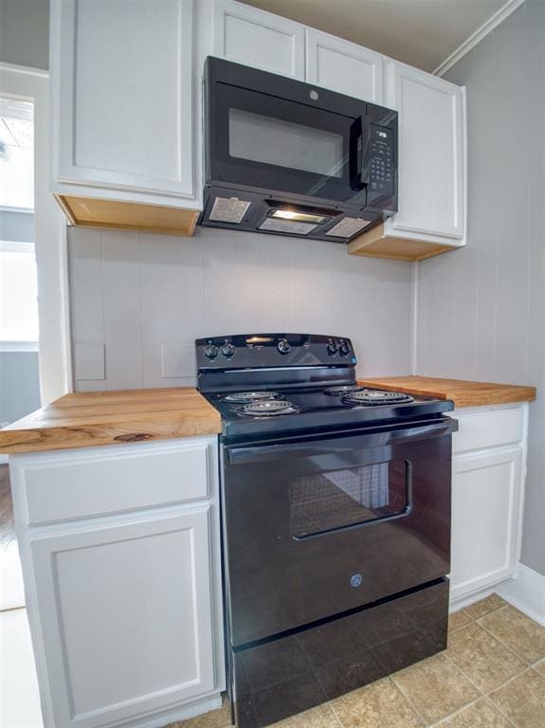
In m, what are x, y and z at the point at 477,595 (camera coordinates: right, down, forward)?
(0.85, 0.97, 1.38)

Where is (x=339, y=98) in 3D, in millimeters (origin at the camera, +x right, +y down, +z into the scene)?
(243, -959, 1194)

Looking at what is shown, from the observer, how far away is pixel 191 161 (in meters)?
1.09

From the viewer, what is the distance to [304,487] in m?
0.91

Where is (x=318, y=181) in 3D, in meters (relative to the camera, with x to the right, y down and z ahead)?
(0.17, -0.65, 1.19)

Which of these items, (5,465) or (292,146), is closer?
(292,146)

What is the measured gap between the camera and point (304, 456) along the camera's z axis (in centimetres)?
87

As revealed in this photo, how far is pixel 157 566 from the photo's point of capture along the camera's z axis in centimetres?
84

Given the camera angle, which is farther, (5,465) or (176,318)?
(5,465)

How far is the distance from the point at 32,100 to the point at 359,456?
5.71 feet

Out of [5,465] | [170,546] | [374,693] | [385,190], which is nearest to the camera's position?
[170,546]

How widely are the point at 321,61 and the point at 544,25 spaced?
0.83m

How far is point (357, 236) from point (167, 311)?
3.17 ft

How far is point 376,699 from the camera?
0.99 m

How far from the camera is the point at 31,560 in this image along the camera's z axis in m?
0.75

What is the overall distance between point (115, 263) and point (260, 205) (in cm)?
62

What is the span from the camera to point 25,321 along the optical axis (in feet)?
11.2

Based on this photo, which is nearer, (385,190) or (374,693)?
(374,693)

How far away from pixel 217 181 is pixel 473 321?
129 centimetres

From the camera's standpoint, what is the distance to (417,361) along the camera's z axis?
1.87 meters

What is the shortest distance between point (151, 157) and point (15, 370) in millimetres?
3291

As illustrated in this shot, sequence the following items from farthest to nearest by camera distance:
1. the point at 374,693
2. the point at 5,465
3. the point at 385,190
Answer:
the point at 5,465, the point at 385,190, the point at 374,693

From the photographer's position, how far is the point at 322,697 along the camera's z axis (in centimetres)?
97
